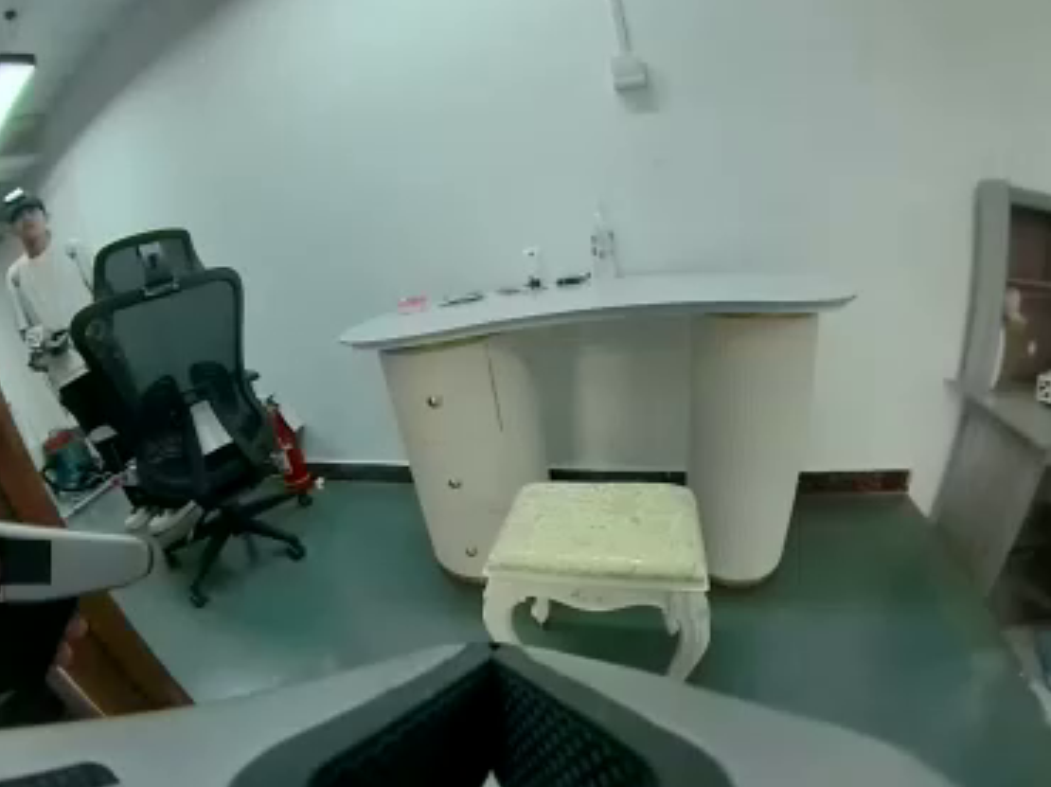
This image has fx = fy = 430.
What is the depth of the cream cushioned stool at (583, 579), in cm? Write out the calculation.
Real size ≈ 34.1 cm
Opposite edges: (486, 577), (708, 583)
Size in the image = √((708 - 486)² + (583 - 577)²) = 222 px
Depth = focal length · real size / size in the image = 430 · 34.1 / 222 = 66.0 cm
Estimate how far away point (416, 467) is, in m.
1.077
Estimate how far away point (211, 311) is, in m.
1.109
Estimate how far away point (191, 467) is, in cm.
112.6
